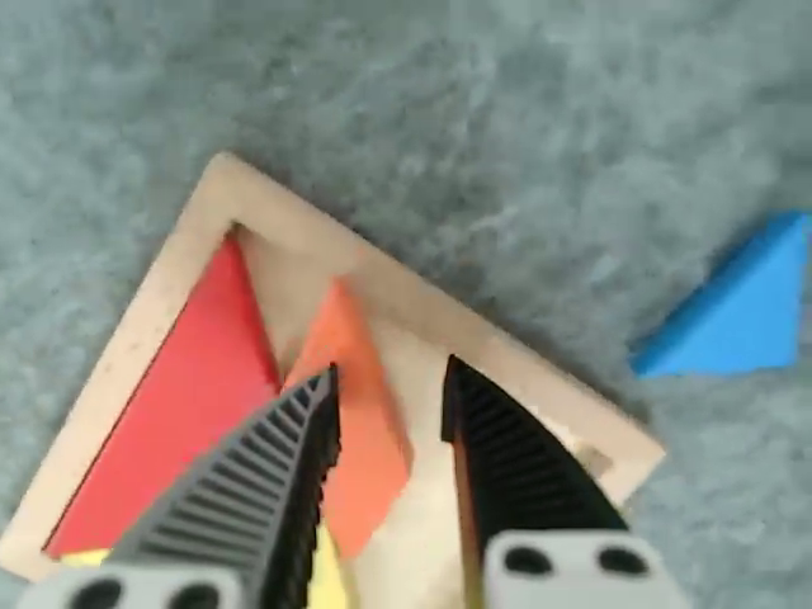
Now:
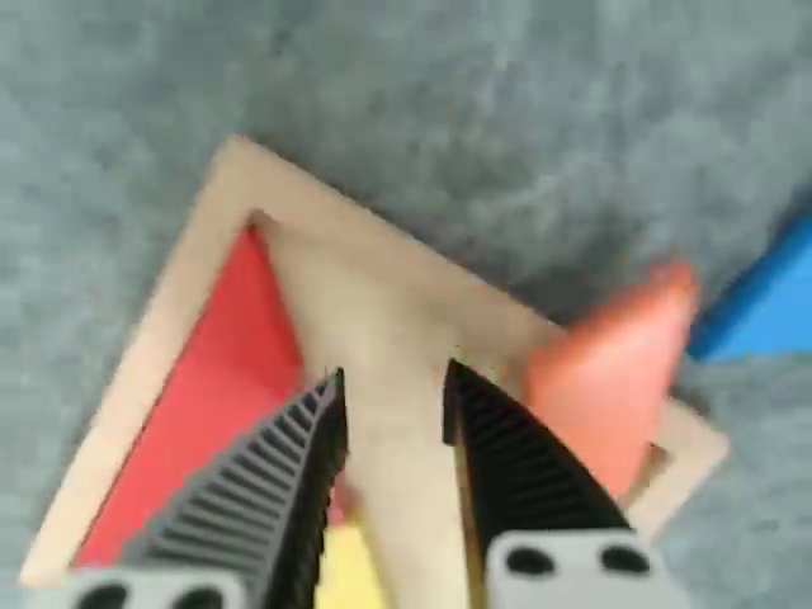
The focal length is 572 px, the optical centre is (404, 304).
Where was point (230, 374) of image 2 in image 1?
[208, 373]
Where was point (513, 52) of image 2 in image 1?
[486, 91]
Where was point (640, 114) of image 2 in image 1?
[598, 155]
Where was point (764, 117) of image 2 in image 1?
[710, 163]
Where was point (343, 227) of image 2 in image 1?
[321, 243]
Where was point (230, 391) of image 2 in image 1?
[207, 388]
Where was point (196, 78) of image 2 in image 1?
[189, 94]
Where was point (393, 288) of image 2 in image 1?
[366, 300]
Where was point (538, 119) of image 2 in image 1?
[506, 154]
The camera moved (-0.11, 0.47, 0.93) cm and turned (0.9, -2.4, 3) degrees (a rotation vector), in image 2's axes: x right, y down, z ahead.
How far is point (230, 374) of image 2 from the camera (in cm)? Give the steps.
Same point in image 1: (208, 373)
Lens distortion: small
Corrected for the turn = (208, 373) rotated by (-0.9, 2.4, -3) degrees = (238, 391)
Disparity in y = 391 − 374 = 17 px
Pixels from centre = 391 − 304 = 87 px
Depth = (focal length × move down − pixels from centre × move ahead) ÷ disparity = (572 × 0.47 − 87 × 0.93) ÷ 17 = (268.84 − 80.91) ÷ 17 = 187.93 ÷ 17 = 11.1 cm
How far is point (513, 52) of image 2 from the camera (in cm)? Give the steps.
Same point in image 1: (486, 91)
Lens distortion: small
Corrected for the turn = (486, 91) rotated by (-0.9, 2.4, -3) degrees = (499, 95)
Disparity in y = 95 − 52 = 43 px
Pixels from centre = 95 − 304 = -209 px
Depth = (focal length × move down − pixels from centre × move ahead) ÷ disparity = (572 × 0.47 − (-209) × 0.93) ÷ 43 = (268.84 − (-194.37)) ÷ 43 = 463.21 ÷ 43 = 10.8 cm
